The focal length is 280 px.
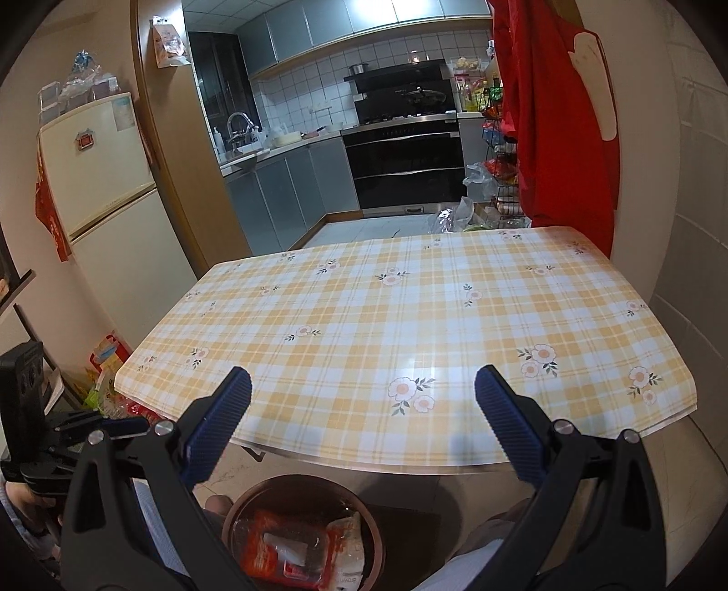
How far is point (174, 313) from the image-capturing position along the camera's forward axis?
2.276 feet

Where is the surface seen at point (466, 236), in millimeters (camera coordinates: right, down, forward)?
(258, -140, 673)

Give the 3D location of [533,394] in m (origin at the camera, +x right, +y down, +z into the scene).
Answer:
(0.216, 0.132, 0.293)

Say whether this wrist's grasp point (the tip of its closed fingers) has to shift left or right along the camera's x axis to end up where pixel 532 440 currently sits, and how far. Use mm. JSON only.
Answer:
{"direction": "right", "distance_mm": 50}

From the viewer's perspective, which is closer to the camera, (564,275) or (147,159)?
(564,275)

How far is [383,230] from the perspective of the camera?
2.065 metres

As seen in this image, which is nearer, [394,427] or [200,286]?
[394,427]

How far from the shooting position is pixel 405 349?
0.417 meters

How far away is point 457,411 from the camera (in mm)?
310

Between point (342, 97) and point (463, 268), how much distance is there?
98.46 inches

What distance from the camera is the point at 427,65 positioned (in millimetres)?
1750

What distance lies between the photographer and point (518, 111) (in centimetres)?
56.8

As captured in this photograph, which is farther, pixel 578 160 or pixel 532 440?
pixel 578 160

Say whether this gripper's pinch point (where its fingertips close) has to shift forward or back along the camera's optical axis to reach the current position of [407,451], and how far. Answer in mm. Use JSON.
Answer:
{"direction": "forward", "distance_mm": 152}

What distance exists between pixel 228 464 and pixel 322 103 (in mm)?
2916

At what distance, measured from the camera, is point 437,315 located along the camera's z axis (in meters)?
0.463

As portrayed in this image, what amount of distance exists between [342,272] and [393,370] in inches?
12.84

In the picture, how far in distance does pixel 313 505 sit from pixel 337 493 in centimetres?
12.9

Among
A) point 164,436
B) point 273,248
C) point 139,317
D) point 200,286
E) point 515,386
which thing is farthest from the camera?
point 273,248

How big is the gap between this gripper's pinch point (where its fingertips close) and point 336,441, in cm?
23.8

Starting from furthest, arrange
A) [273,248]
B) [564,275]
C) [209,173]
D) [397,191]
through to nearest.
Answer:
[397,191], [273,248], [209,173], [564,275]

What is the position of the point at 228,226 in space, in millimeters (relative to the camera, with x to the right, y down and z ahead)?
(-692, -329, 1274)

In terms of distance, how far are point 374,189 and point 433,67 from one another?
125.4cm

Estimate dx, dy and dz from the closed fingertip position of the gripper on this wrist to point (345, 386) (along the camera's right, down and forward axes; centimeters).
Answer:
(-2.9, 9.9, 25.3)

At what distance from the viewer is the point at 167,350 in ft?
1.785

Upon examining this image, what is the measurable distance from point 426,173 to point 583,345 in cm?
193.5

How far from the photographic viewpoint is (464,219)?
57.60 inches
